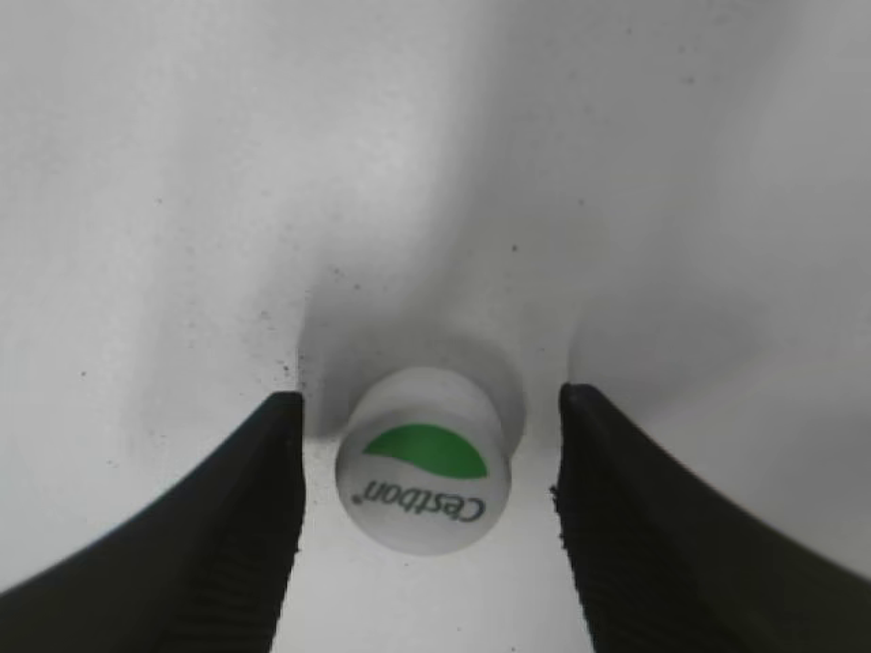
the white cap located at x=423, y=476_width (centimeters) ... 3.0
